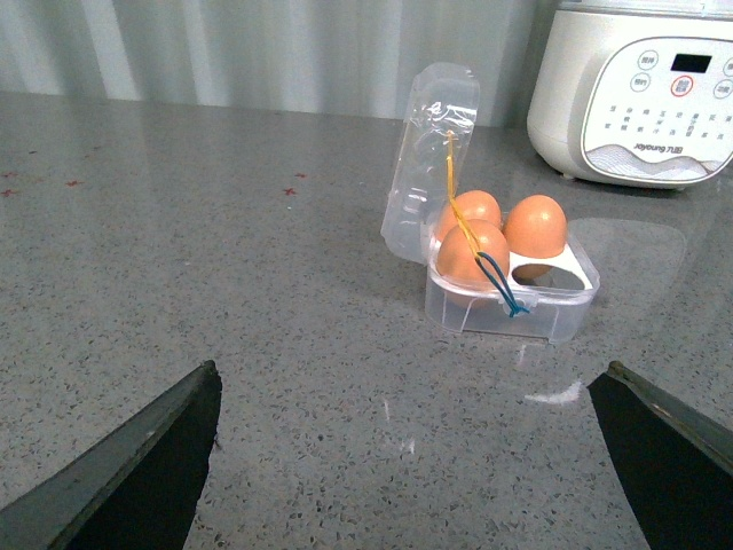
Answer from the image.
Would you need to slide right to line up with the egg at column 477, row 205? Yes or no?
yes

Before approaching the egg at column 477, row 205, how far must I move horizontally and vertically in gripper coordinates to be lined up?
Move the gripper 61 millimetres right and 32 millimetres down.

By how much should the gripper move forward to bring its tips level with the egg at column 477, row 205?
About 193 millimetres, forward only.

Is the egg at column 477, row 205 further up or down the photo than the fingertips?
In the photo, the egg at column 477, row 205 appears further up.

